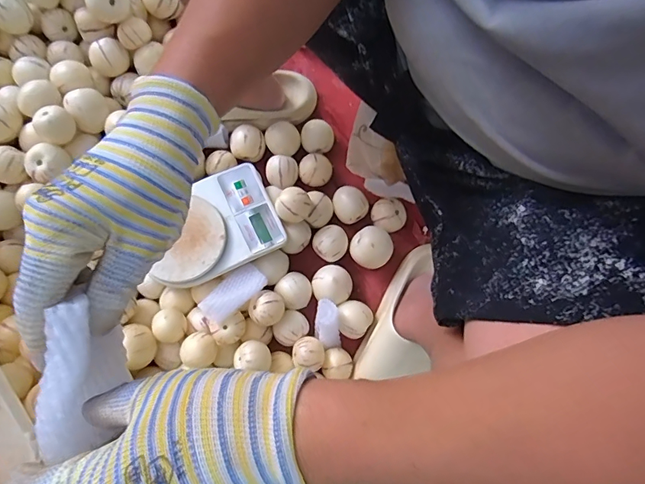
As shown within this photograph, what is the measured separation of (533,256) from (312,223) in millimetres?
428

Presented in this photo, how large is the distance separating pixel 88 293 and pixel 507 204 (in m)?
0.329

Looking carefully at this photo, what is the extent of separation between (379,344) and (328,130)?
0.369 m

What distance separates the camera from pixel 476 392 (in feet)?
0.676

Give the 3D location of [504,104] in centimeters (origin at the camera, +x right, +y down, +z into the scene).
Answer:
(12.8, -9.7, 30.3)

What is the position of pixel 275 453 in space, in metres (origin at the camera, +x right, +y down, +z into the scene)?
(-0.020, 0.092, 0.186)

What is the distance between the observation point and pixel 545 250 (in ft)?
1.057

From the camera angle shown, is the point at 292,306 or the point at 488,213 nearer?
the point at 488,213

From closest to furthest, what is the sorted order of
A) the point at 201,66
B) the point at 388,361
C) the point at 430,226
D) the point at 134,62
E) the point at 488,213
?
the point at 201,66 < the point at 488,213 < the point at 430,226 < the point at 388,361 < the point at 134,62

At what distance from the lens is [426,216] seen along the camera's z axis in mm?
508

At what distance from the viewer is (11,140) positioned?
677 millimetres

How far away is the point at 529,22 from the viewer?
0.771 feet

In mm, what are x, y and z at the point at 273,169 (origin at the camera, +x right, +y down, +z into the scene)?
(-84, -125, 735)

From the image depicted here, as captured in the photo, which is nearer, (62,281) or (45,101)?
(62,281)

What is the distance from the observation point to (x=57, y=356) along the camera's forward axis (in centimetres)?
21.4

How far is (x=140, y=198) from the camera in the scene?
232 millimetres

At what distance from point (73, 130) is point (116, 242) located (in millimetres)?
550

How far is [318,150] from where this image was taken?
754mm

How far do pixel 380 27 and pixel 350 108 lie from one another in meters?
0.373

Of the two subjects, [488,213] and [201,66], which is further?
[488,213]

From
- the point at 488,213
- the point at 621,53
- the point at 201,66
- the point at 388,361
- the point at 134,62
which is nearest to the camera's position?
the point at 621,53

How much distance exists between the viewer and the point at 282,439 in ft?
0.616

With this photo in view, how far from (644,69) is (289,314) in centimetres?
56.1
